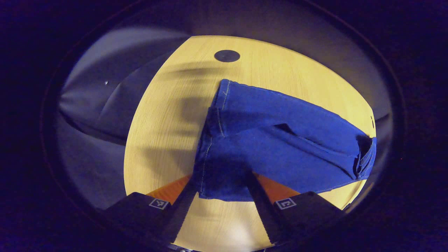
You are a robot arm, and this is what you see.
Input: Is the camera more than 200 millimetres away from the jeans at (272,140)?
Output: no
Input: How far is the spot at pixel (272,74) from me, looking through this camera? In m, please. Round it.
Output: 0.17 metres
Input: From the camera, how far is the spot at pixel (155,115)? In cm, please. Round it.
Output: 15 centimetres
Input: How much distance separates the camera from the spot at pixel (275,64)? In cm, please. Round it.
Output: 18 centimetres
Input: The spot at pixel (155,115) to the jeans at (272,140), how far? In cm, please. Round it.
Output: 18 centimetres
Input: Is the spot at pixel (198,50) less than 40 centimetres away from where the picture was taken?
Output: yes
